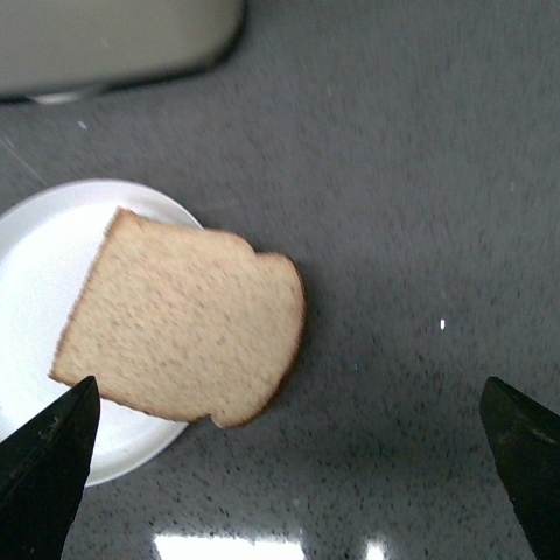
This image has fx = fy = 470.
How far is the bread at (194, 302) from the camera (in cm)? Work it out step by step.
Physical size ≈ 10.3 cm
Endpoints: (152, 414), (221, 231)
Apparent size = √((221 − 152)² + (414 − 231)²) = 196 px
Distance = focal length × physical size ÷ apparent size = 470 × 10.3 ÷ 196 = 24.7 cm
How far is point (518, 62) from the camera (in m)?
0.311
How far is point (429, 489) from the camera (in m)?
0.233
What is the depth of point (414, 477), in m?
0.236
